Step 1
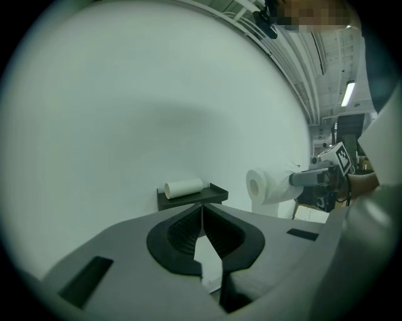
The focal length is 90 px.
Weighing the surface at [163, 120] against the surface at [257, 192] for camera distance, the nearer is the surface at [257, 192].
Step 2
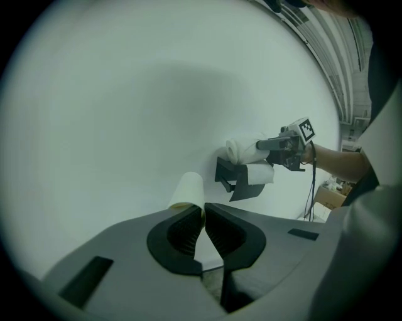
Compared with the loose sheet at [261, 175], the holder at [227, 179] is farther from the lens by 9.2 centimeters.
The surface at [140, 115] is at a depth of 24.6 centimeters.
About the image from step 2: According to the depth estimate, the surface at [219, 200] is 38.4 centimeters from the camera.
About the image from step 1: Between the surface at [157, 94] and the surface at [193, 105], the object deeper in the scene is the surface at [193, 105].
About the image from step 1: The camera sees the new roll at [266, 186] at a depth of 16.3 centimeters.
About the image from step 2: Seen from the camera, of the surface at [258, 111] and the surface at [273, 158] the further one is the surface at [258, 111].
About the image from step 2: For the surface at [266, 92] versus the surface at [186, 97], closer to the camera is the surface at [186, 97].
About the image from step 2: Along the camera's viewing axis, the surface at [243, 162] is 25.9 centimeters out.
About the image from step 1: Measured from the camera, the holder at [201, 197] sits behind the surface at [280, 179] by 7.0 centimeters.
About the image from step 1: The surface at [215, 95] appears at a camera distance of 34.9 centimeters.
